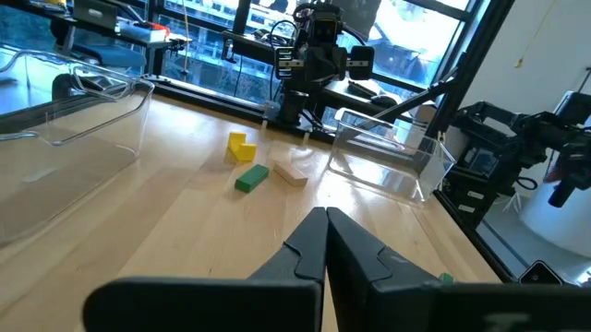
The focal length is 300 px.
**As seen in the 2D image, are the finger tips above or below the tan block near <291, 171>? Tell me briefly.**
The finger tips appear below the tan block near <291, 171> in the 2D image.

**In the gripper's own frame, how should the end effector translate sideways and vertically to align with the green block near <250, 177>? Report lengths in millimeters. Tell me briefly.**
Shift 86 millimeters left and 118 millimeters down.

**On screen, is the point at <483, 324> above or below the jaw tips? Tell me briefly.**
The point at <483, 324> appears below the jaw tips in the shot.

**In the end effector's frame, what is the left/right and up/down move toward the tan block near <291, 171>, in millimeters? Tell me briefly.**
Move the gripper 24 millimeters left and 131 millimeters down.

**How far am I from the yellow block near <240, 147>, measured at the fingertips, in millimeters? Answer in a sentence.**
Right now, the yellow block near <240, 147> is 444 millimeters from the gripper tips.

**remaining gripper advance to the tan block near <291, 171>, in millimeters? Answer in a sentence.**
The forward distance from the fingertips along the gripper's axis to the tan block near <291, 171> is 400 millimeters.

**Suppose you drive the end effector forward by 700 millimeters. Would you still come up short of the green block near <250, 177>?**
No.

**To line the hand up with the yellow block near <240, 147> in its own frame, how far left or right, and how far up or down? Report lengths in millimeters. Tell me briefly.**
Shift 115 millimeters left and 91 millimeters down.

